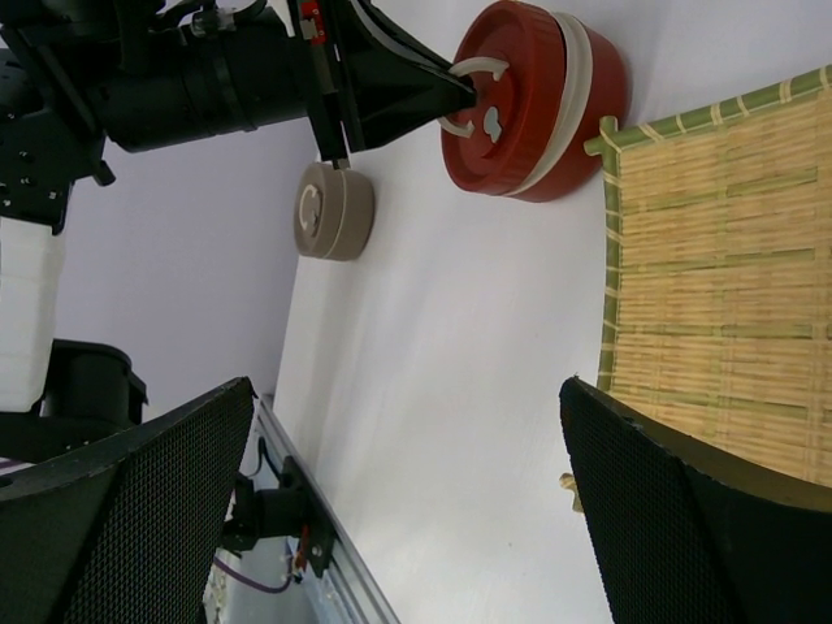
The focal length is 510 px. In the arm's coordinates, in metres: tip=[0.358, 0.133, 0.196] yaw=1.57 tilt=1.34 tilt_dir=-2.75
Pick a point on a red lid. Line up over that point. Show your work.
Red lid: at (515, 33)
Spot straight below the gripper: (721, 409)
Error right in the image ≈ -0.049 m
Error up in the image ≈ 0.217 m
Image right, in the arm's axes = (cos(yaw), sin(yaw)) = (cos(1.57), sin(1.57)) = (0.001, 1.000)
Image up, in the arm's axes = (-sin(yaw), cos(yaw)) = (-1.000, 0.001)
Move = error right × image right + error up × image up = -0.049 × (0.001, 1.000) + 0.217 × (-1.000, 0.001) = (-0.217, -0.049) m
Target = tip + move = (0.358, 0.133) + (-0.217, -0.049) = (0.141, 0.084) m
Distance to move = √((-0.217)² + (-0.049)²) = 0.222 m
Lined up already (within 0.02 m)? 0.222 ≥ 0.02, so no
